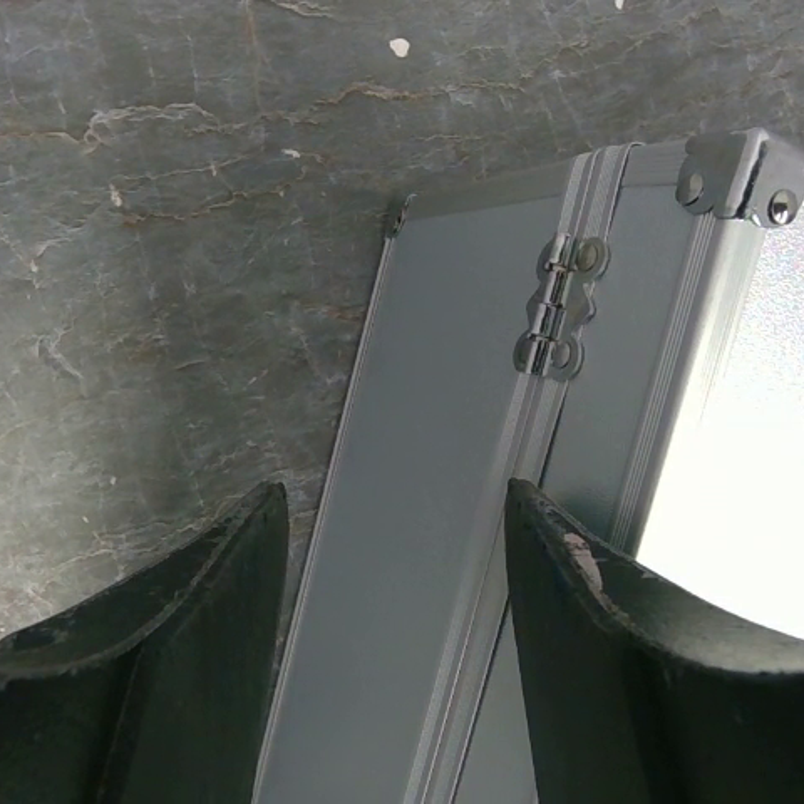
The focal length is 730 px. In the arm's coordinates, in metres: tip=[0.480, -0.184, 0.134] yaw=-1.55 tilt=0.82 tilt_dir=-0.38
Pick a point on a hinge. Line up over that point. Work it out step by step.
Hinge: pixel (572, 258)
Where the gripper would land: (266, 411)
Error right in the image ~ 0.038 m
Error up in the image ~ 0.048 m
Image right, in the arm's axes = (cos(yaw), sin(yaw)) = (cos(-1.55), sin(-1.55)) = (0.021, -1.000)
Image up, in the arm's axes = (-sin(yaw), cos(yaw)) = (1.000, 0.021)
Move = error right * image right + error up * image up = 0.038 * (0.021, -1.000) + 0.048 * (1.000, 0.021) = (0.049, -0.037) m
New position = tip + move = (0.480, -0.184) + (0.049, -0.037) = (0.529, -0.221) m
Length of the move = sqrt(0.049**2 + (-0.037)**2) = 0.061 m
Lined up before moving (within 0.02 m)? 0.061 >= 0.02, so no
